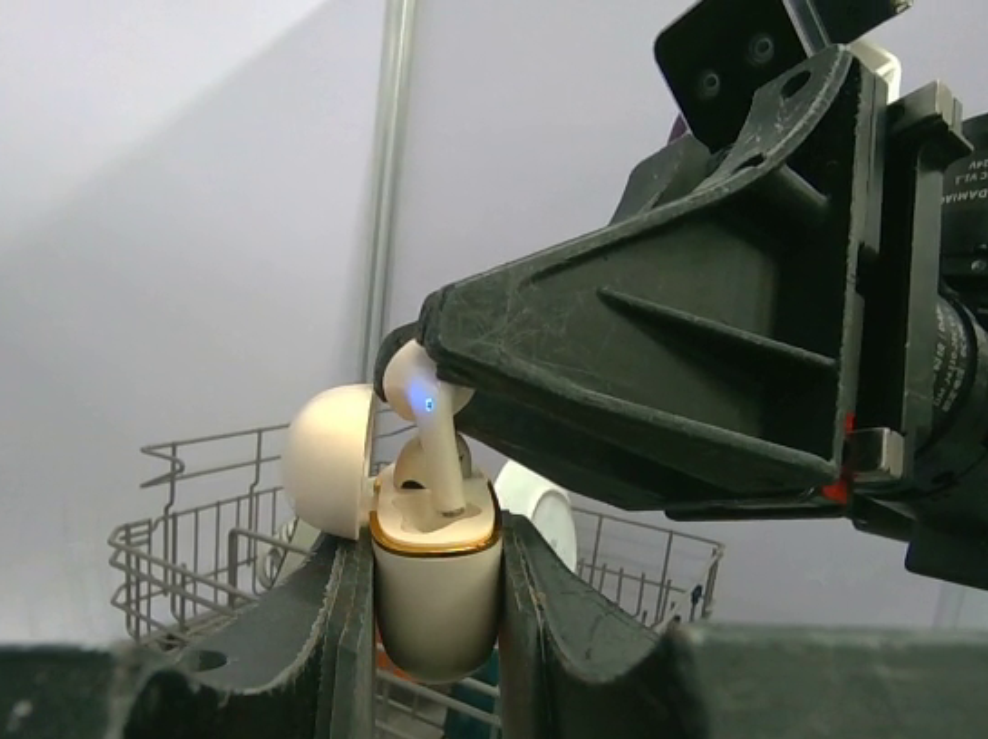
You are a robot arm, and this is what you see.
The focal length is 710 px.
**Question:** Fingertips to the earbud @ 428,403: how far, in centimeters? Return JSON.
**Answer:** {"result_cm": 3.6}

